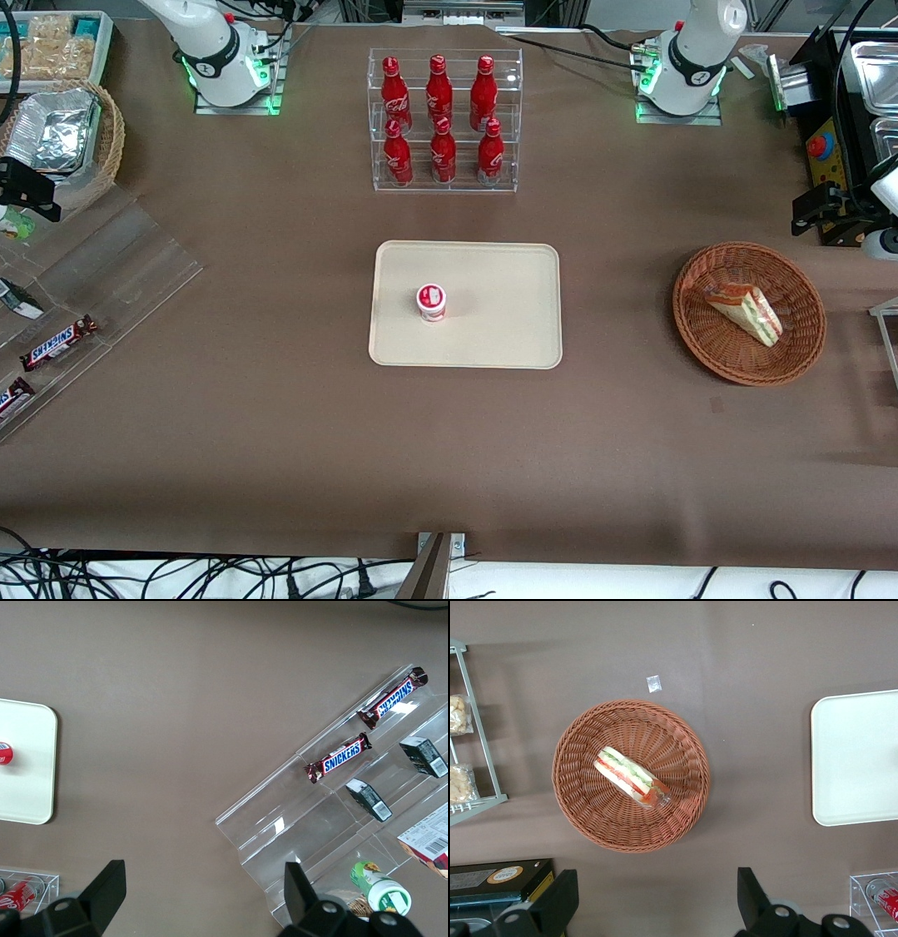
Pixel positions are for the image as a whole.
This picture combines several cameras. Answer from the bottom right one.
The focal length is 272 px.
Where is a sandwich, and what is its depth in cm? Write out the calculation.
Location: (630, 778)
Edges: (623, 790), (642, 767)
Span in the image = sqrt((642 - 623)^2 + (790 - 767)^2) = 30 px
Actual span ≈ 5.1 cm
Depth = focal length * actual span / span in the image = 272 * 5.1 / 30 = 46.2 cm
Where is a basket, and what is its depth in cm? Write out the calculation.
Location: (576, 804)
Edges: (551, 776), (709, 776)
Span in the image = 709 - 551 = 158 px
Actual span ≈ 29.6 cm
Depth = focal length * actual span / span in the image = 272 * 29.6 / 158 = 51.0 cm
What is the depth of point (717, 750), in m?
0.553
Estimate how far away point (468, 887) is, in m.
0.505
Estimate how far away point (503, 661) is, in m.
0.530
